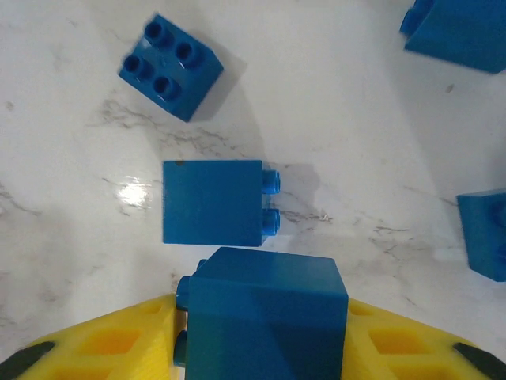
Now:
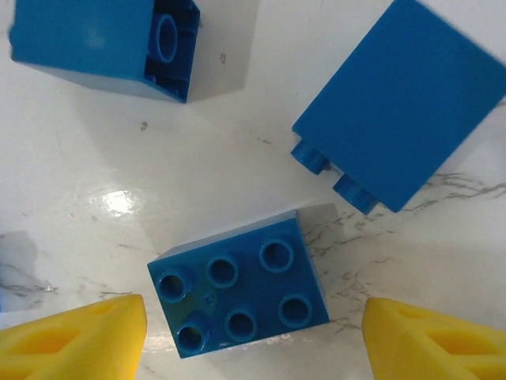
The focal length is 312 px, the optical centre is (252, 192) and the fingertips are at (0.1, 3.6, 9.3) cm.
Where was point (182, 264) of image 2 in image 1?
out of view
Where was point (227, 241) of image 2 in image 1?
out of view
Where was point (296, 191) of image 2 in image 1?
out of view
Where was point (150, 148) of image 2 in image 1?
[452, 108]
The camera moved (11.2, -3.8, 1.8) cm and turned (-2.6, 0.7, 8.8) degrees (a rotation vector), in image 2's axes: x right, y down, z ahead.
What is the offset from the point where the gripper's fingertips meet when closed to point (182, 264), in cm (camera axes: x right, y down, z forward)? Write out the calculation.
In image 1: out of view, so can't triangulate
Depth by eye ≈ 9.1 cm
Right of the camera = (x - centre x) · depth / focal length = (182 - 252) · 9.1 / 312 = -2.0 cm
Down from the camera = (y - centre y) · depth / focal length = (264 - 192) · 9.1 / 312 = 2.1 cm
Offset = (right, down, depth) - fingertips = (-2.0, 2.1, 9.1) - (0.1, 3.6, 9.3) = (-2.1, -1.5, -0.2) cm
Between the fingers? maybe
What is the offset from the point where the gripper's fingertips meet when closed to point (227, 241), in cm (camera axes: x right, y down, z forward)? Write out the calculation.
In image 1: out of view, so can't triangulate
Depth by eye ≈ 8.9 cm
Right of the camera = (x - centre x) · depth / focal length = (227 - 252) · 8.9 / 312 = -0.7 cm
Down from the camera = (y - centre y) · depth / focal length = (241 - 192) · 8.9 / 312 = 1.4 cm
Offset = (right, down, depth) - fingertips = (-0.7, 1.4, 8.9) - (0.1, 3.6, 9.3) = (-0.8, -2.2, -0.4) cm
Between the fingers? no
